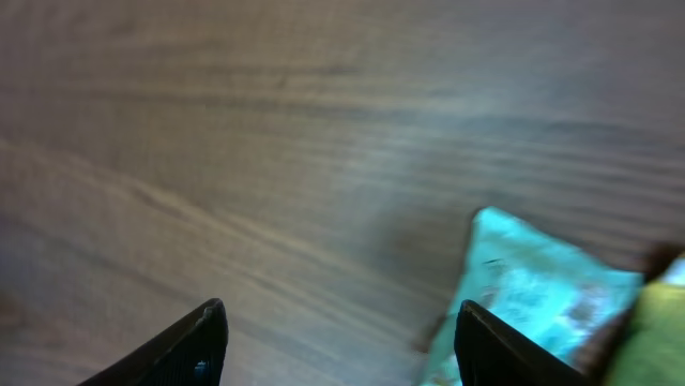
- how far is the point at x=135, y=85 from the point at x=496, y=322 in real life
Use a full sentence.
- Going straight from the point at x=496, y=322 to the point at x=135, y=85 covers 30.2 centimetres.
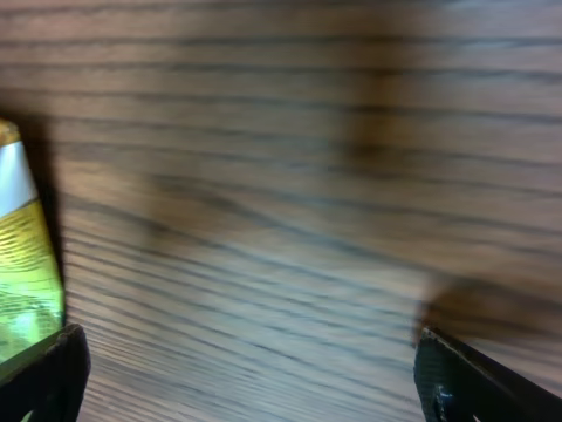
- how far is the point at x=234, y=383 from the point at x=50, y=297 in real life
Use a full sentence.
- Going straight from the point at x=50, y=297 to the point at x=234, y=383 covers 6.7 centimetres.
